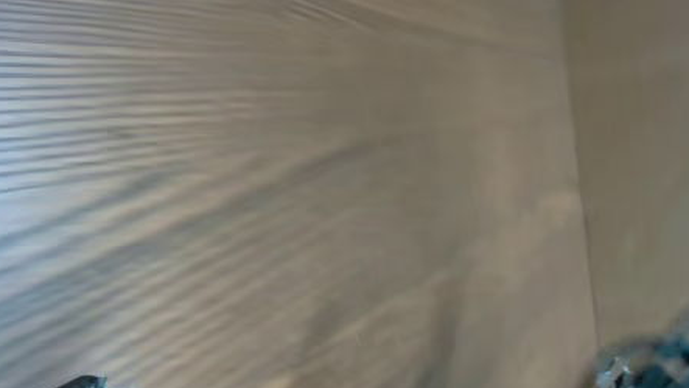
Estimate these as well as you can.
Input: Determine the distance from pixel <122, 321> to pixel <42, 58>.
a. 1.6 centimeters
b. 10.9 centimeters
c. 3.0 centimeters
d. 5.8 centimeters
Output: b
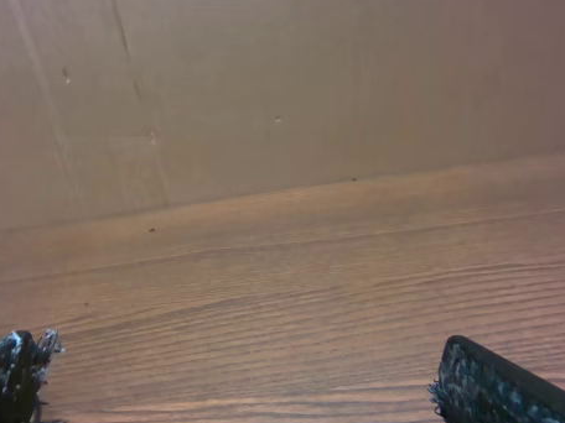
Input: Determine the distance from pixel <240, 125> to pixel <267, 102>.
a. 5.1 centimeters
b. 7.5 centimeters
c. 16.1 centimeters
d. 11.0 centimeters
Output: a
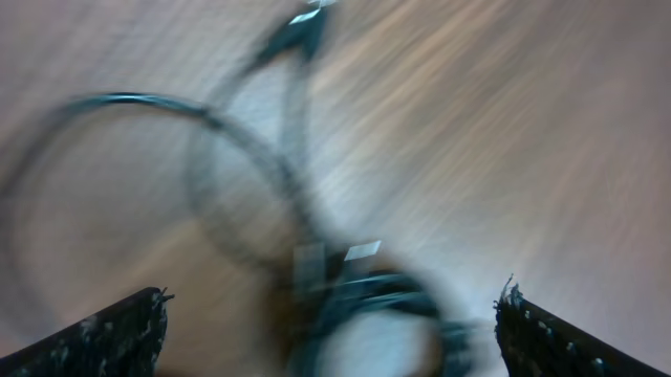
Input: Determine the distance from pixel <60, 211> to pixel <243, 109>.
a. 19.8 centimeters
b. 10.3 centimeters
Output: b
